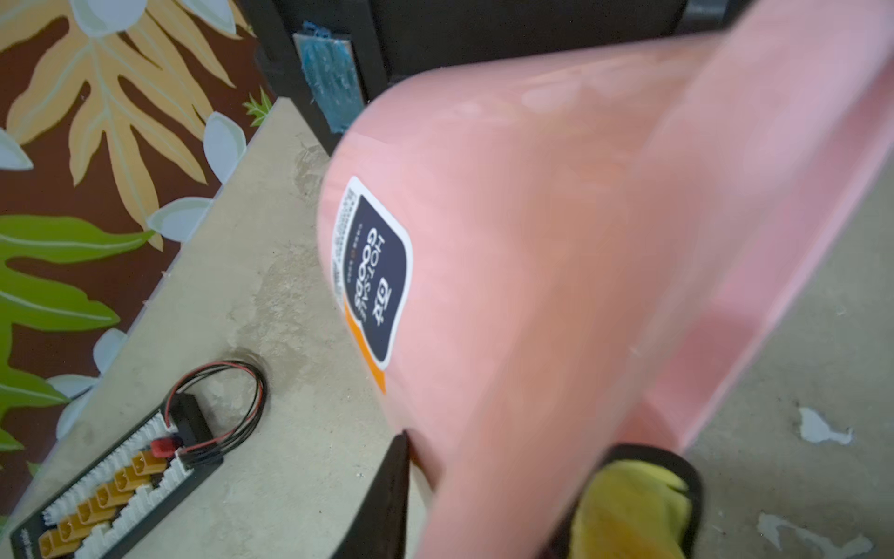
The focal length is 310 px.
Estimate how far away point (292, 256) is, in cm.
31.4
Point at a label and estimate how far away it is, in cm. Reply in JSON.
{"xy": [370, 241], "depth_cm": 9.5}
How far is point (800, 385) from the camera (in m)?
0.226
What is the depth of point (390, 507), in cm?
6.6
